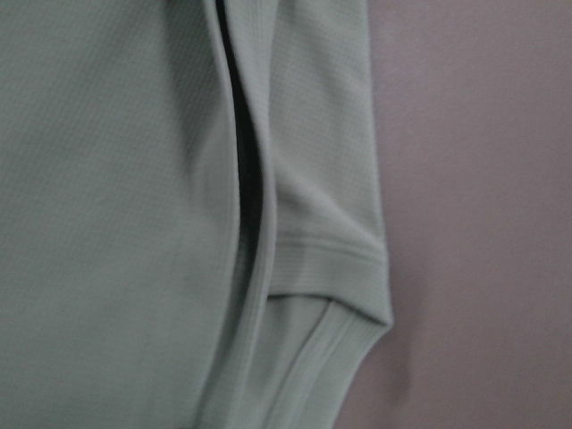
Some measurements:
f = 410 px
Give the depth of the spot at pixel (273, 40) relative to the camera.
165 mm
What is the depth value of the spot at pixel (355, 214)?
165 mm
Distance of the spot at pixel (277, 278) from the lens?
154 mm
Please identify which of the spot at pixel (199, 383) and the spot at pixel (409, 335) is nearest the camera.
The spot at pixel (199, 383)
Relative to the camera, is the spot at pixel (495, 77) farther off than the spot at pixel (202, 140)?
Yes
